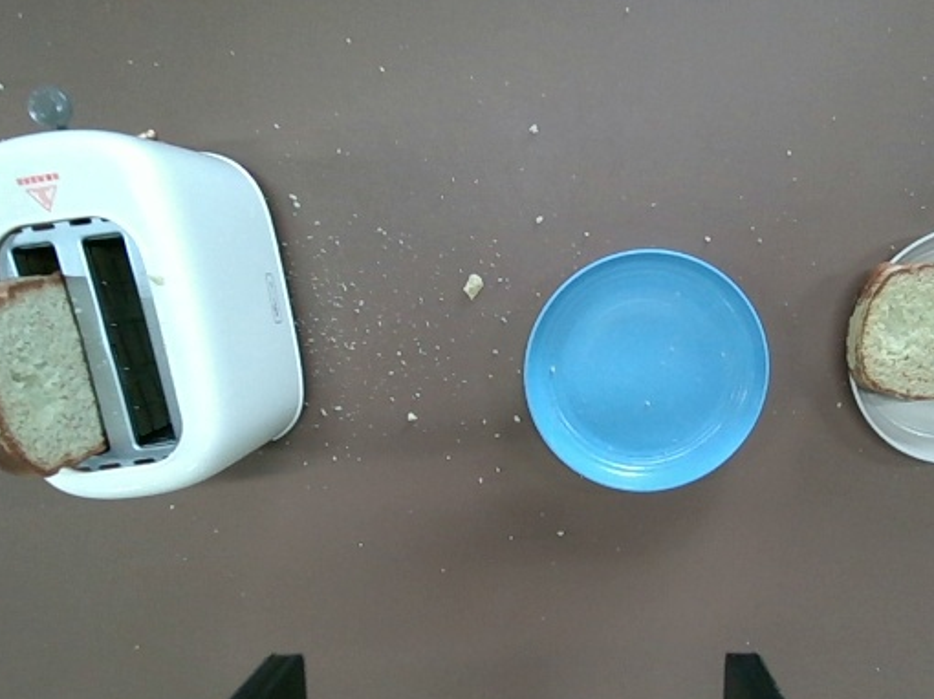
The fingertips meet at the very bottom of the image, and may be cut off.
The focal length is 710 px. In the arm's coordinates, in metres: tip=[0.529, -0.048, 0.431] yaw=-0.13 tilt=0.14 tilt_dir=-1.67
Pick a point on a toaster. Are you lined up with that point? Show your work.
Toaster: pixel (156, 229)
Going straight down, the gripper lands at: (547, 357)
Gap right in the picture: about -0.223 m
Gap up in the picture: about 0.105 m
Picture right, in the arm's axes = (cos(yaw), sin(yaw)) = (cos(-0.13), sin(-0.13)) = (0.992, -0.130)
Picture up, in the arm's axes = (-sin(yaw), cos(yaw)) = (0.130, 0.992)
Move = gap right * picture right + gap up * picture up = -0.223 * (0.992, -0.130) + 0.105 * (0.130, 0.992) = (-0.208, 0.133) m
New position = tip + move = (0.529, -0.048) + (-0.208, 0.133) = (0.321, 0.085) m
Length of the move = sqrt((-0.208)^2 + 0.133^2) = 0.247 m
Lined up (within 0.02 m)? 0.247 >= 0.02, so no
